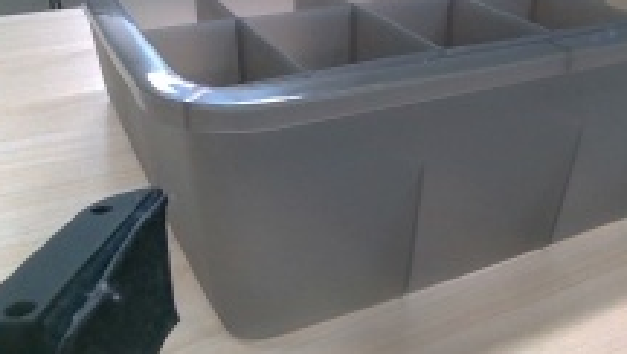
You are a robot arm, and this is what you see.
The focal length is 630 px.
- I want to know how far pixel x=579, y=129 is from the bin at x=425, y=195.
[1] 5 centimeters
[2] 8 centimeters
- 1
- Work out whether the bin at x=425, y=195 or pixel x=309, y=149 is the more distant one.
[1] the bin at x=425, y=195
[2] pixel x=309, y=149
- 1
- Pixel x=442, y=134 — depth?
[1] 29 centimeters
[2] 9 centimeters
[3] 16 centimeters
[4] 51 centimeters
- 3
